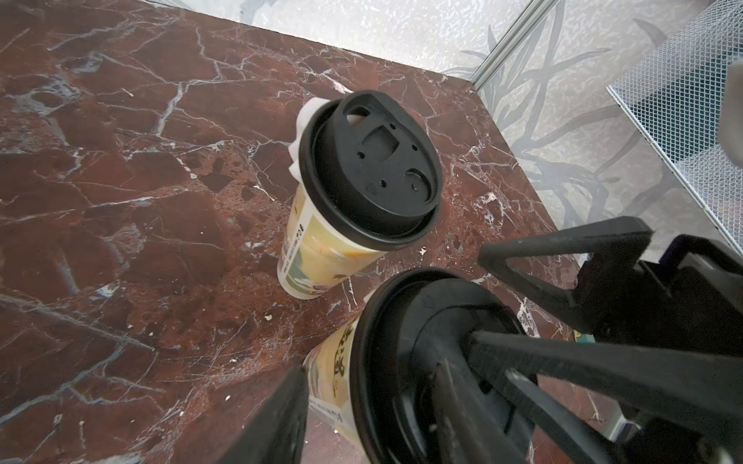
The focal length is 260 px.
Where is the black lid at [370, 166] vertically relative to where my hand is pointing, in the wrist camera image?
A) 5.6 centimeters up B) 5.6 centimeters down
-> A
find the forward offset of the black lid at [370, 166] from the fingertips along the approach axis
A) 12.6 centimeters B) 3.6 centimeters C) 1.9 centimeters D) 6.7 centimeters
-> D
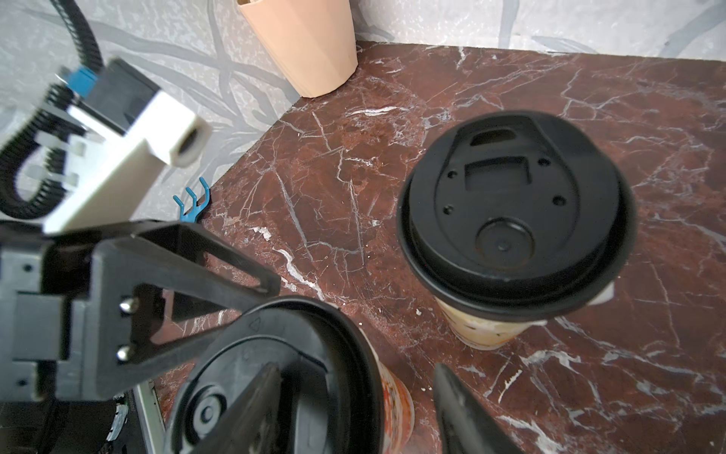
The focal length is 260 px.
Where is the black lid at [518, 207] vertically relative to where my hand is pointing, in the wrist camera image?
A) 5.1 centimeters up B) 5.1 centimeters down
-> A
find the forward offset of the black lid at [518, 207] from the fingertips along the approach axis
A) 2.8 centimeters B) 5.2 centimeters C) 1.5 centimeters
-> A
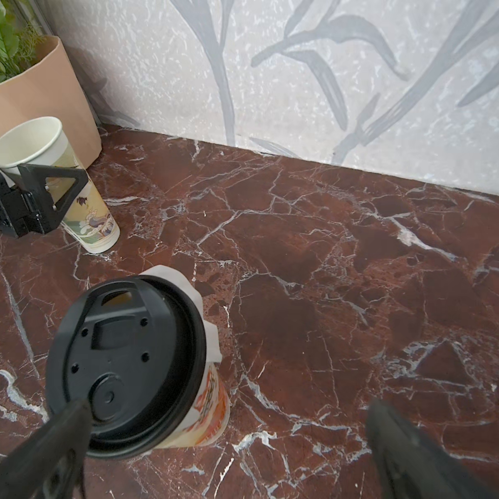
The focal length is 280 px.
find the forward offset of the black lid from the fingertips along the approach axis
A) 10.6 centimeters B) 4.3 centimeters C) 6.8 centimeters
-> B
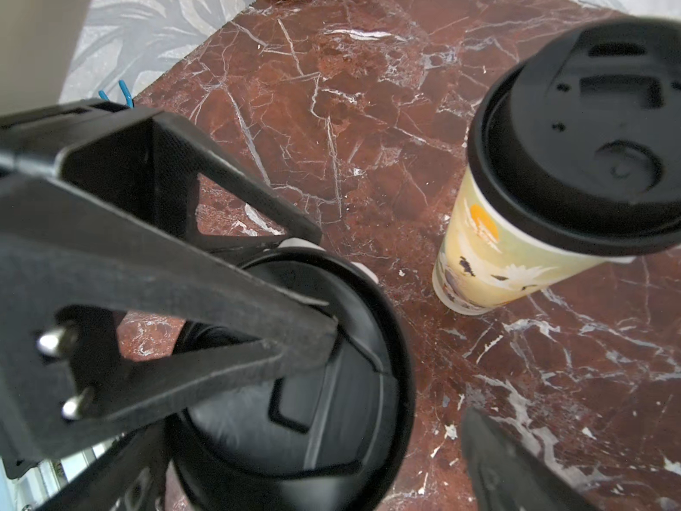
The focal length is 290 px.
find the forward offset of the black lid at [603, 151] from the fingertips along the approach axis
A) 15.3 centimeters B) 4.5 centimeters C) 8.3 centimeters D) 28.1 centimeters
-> B
